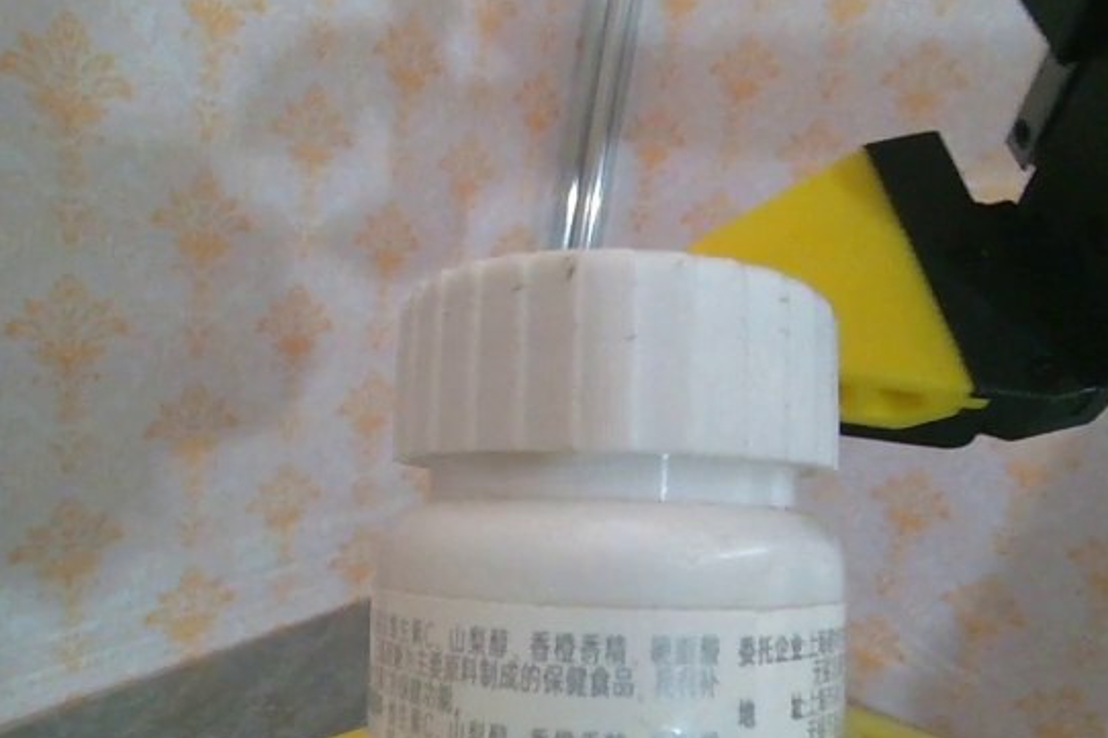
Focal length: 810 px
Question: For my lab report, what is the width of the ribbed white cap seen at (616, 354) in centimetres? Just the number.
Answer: 1.6

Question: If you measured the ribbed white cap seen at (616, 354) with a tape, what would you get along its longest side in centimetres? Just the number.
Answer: 3.9

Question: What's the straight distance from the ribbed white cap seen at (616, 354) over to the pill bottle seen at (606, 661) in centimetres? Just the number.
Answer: 2.2

